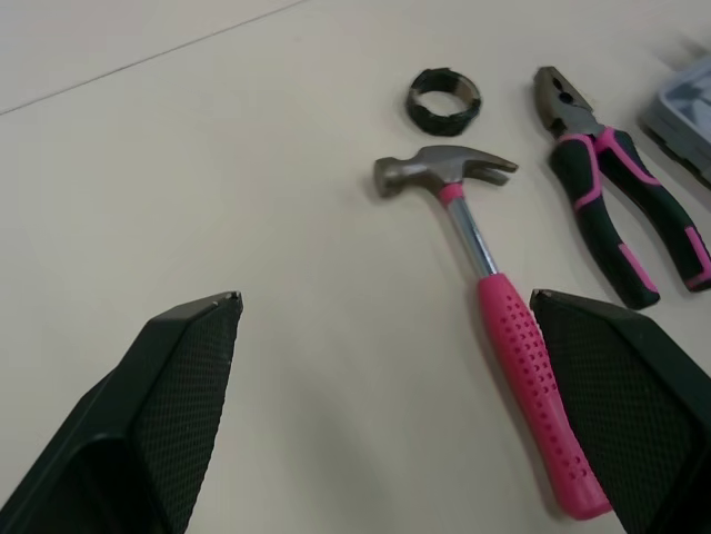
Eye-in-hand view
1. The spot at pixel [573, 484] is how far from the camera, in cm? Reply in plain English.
In this image, the depth of the spot at pixel [573, 484] is roughly 16.0 cm.
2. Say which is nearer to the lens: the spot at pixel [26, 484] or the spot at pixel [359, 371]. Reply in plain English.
For the spot at pixel [26, 484] versus the spot at pixel [359, 371], closer to the camera is the spot at pixel [26, 484].
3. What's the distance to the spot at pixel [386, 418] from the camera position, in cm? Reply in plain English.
The range from the camera to the spot at pixel [386, 418] is 18.0 cm.
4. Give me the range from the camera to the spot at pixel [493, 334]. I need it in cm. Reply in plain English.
In camera coordinates, the spot at pixel [493, 334] has a depth of 19.1 cm.
